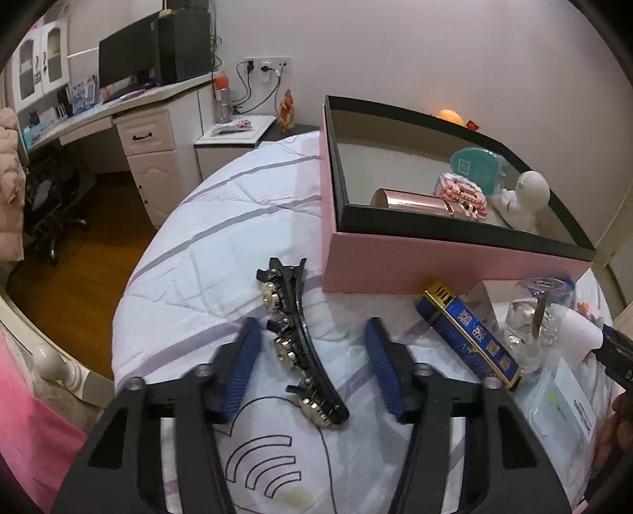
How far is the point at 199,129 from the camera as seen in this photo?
3.068 ft

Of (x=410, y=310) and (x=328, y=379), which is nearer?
(x=328, y=379)

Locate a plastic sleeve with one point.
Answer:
(570, 407)

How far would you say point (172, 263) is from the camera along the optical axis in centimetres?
13.8

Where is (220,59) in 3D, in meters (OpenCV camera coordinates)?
(-0.477, -1.059, 0.893)

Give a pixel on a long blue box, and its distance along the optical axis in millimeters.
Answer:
(469, 336), 105 millimeters

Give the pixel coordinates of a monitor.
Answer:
(131, 59)

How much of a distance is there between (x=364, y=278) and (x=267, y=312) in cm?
5.4

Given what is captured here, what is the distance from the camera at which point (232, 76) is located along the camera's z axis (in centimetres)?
97.0

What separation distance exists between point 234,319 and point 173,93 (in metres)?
0.978

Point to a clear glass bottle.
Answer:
(530, 328)

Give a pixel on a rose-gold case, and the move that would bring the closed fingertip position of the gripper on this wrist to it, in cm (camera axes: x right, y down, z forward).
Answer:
[412, 200], offset (5.6, -6.8, -0.7)

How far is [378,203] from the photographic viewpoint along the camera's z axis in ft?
0.433

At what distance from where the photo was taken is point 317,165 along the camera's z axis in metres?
0.233

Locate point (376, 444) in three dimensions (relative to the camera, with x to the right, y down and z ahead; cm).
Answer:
(2.9, 8.2, 8.2)

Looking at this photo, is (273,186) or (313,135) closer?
(273,186)

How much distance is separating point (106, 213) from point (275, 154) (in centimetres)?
171.8

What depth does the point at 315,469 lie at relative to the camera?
0.243 ft

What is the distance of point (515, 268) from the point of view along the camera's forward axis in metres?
0.122

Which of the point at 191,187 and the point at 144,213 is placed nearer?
the point at 191,187

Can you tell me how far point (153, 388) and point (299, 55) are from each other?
1.341 meters

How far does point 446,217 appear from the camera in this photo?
3.97 inches
